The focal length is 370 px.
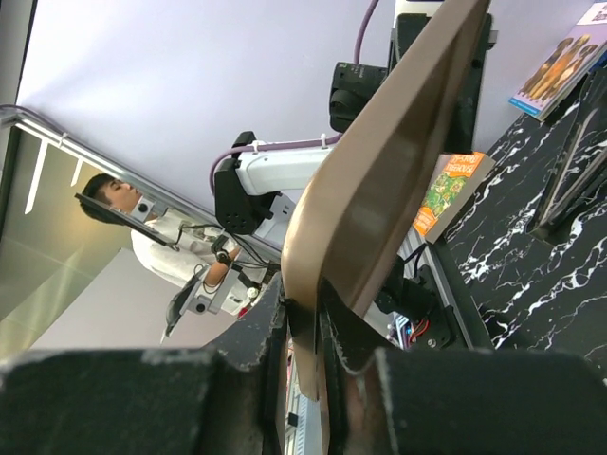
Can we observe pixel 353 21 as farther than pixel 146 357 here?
Yes

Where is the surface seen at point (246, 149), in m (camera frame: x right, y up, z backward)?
(-0.081, 0.109, -0.494)

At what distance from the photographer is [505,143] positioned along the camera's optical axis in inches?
27.92

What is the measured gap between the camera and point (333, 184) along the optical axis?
0.347 feet

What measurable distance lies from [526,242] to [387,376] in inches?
23.43

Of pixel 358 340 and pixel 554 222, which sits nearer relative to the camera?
pixel 358 340

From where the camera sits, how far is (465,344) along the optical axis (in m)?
0.55

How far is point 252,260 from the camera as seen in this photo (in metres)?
1.02

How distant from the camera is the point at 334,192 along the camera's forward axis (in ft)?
0.34

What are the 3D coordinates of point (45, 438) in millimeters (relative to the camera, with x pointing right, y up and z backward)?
(-21, -16, -29)

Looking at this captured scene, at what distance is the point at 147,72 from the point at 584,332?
89.0 cm

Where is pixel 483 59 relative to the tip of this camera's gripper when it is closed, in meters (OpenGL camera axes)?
(0.125, 0.140, -0.108)

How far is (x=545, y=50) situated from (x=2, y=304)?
4.46 meters

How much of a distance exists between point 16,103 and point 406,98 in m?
1.07

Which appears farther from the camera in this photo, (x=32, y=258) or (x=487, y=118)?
(x=32, y=258)

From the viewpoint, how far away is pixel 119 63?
79.7 cm

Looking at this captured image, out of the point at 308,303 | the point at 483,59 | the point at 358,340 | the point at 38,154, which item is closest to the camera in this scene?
the point at 358,340

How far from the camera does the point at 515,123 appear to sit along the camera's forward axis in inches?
28.14

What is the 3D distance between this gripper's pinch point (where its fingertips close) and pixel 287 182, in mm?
337

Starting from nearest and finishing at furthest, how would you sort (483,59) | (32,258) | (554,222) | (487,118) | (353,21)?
(483,59) → (554,222) → (353,21) → (487,118) → (32,258)

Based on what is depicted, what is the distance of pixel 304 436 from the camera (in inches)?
31.67

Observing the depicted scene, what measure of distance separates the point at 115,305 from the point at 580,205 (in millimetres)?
2590

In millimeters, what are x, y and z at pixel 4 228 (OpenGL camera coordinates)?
(-2667, 23, -3231)

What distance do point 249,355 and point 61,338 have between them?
2701mm

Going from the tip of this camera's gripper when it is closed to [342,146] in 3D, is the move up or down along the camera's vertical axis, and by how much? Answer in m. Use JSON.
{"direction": "up", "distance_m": 0.045}

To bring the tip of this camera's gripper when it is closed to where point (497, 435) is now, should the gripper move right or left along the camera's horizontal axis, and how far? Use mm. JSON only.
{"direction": "right", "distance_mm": 17}

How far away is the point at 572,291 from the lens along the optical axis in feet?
1.44
